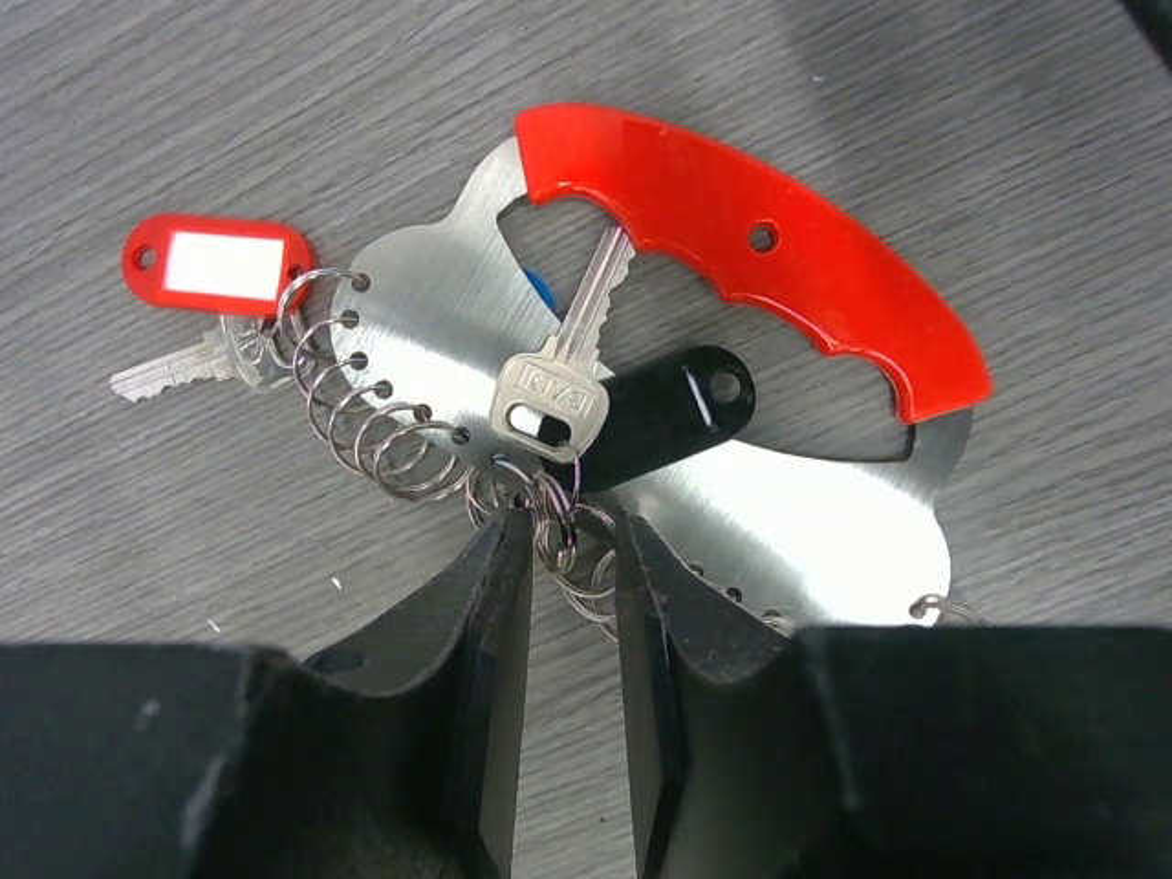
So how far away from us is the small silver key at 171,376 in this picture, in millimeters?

173 mm

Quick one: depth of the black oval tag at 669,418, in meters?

0.155 m

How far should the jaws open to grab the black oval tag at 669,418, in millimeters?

22 mm

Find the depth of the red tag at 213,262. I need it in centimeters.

16.6 cm

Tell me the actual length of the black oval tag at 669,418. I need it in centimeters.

3.6 cm

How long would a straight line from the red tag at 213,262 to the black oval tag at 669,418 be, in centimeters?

11.1 cm

